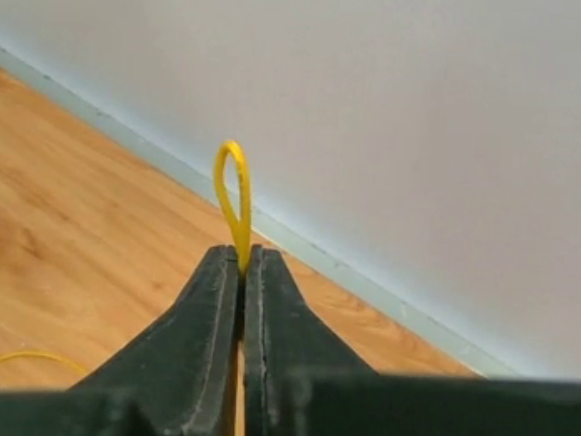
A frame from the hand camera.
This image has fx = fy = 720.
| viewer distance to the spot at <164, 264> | 59.9 centimetres |
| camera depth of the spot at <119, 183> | 64.3 centimetres |
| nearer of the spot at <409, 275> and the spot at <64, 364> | the spot at <64, 364> |
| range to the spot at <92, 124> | 68.2 centimetres |
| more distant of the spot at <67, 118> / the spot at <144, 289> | the spot at <67, 118> |
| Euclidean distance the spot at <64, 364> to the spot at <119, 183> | 18.2 centimetres |
